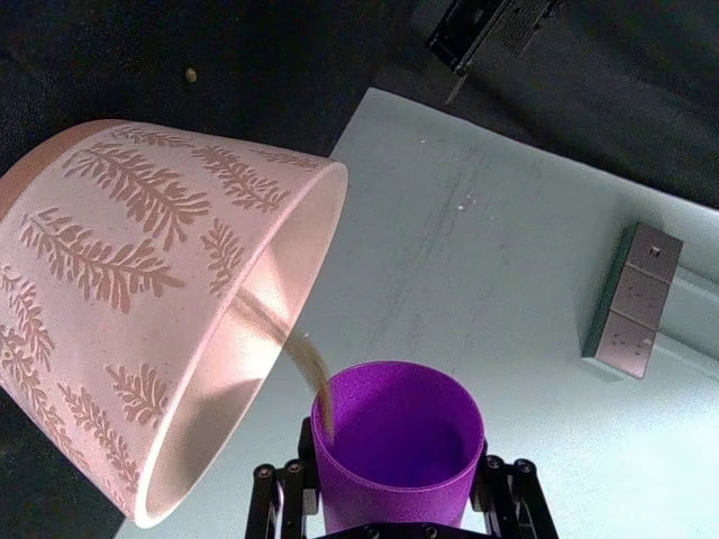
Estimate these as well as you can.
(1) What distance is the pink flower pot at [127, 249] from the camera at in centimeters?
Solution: Approximately 10.4 centimeters.
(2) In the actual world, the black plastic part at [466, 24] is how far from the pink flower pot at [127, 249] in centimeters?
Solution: Approximately 16.9 centimeters.
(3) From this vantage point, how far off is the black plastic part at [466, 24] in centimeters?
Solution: Approximately 19.1 centimeters.
